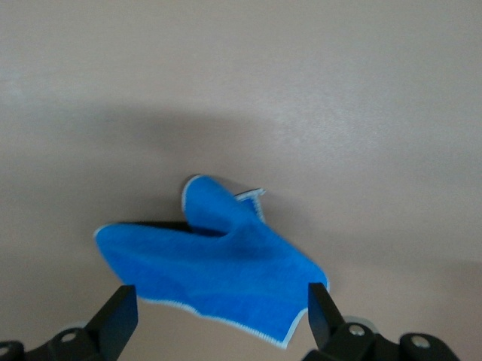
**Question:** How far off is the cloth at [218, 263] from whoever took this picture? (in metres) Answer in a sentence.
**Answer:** The camera sees the cloth at [218, 263] at a depth of 0.261 m.

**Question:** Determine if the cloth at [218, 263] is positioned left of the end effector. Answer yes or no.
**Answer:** yes

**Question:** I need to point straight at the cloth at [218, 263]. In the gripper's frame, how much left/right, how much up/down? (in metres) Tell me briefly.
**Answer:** Go 0.011 m left and 0.025 m down.

